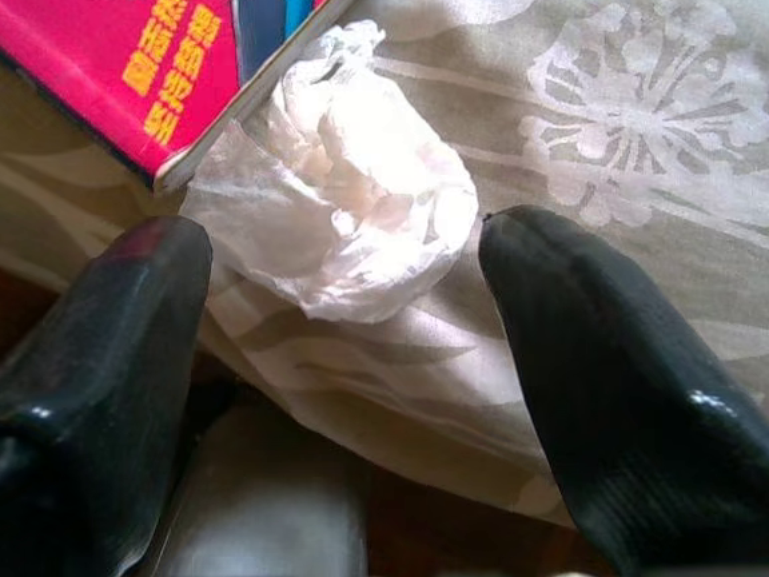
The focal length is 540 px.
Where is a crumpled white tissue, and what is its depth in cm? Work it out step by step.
Pixel: (342, 213)
Endpoints: (264, 109), (436, 281)
Size in the image = √((436 - 264)² + (281 - 109)²) = 243 px
Real size ≈ 5.2 cm
Depth = focal length × real size / size in the image = 540 × 5.2 / 243 = 11.6 cm
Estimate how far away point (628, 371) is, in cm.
6.1
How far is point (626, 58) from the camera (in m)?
0.12
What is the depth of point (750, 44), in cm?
12.4
